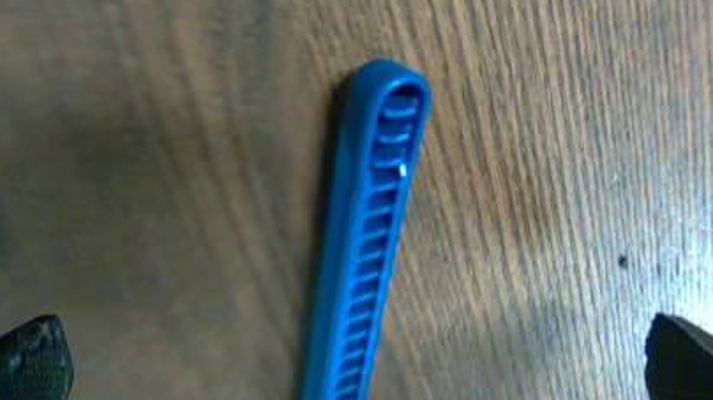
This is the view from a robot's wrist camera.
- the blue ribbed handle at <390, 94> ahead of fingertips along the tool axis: 0.012 m
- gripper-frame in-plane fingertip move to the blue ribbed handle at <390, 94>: right: 0.007 m, up: 0.040 m
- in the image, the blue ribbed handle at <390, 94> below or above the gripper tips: above
